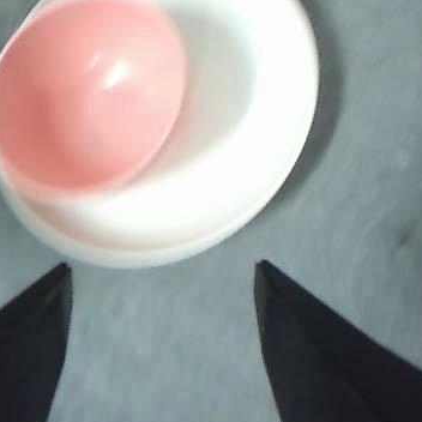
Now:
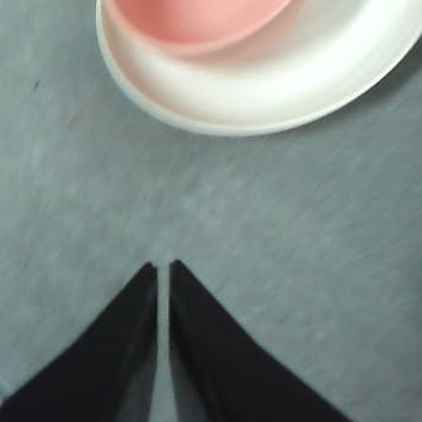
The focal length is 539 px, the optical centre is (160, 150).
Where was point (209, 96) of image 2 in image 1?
[119, 216]
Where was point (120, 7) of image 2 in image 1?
[9, 148]
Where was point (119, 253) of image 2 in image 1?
hidden
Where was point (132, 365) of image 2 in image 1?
on the gripper
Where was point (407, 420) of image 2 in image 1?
out of view
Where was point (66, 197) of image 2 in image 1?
out of view
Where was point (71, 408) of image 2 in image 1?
on the gripper
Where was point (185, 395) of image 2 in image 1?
on the gripper
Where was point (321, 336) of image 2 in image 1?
out of view
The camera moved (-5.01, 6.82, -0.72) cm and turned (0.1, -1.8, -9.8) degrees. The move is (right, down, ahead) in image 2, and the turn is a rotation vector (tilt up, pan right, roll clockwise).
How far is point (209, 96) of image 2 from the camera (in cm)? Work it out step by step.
In image 1: (119, 216)
Lens distortion: small
With the camera's turn undone = (119, 216) rotated by (-0.1, 1.8, 9.8) degrees = (125, 210)
Parallax in y = 210 - 96 = 114 px
Pixels from centre = 210 - 150 = 60 px
Depth = (focal length × move down - pixels from centre × move ahead) / parallax = (539 × 6.82 - 60 × (-0.72)) / 114 = (3675.98 - (-43.2)) / 114 = 3719.18 / 114 = 32.6 cm
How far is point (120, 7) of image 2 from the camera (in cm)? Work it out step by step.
In image 1: (9, 148)
Lens distortion: small
With the camera's turn undone = (9, 148) rotated by (-0.1, 1.8, 9.8) degrees = (29, 125)
Parallax in y = 125 - 7 = 118 px
Pixels from centre = 125 - 150 = -25 px
Depth = (focal length × move down - pixels from centre × move ahead) / parallax = (539 × 6.82 - (-25) × (-0.72)) / 118 = (3675.98 - 18) / 118 = 3657.98 / 118 = 31.0 cm
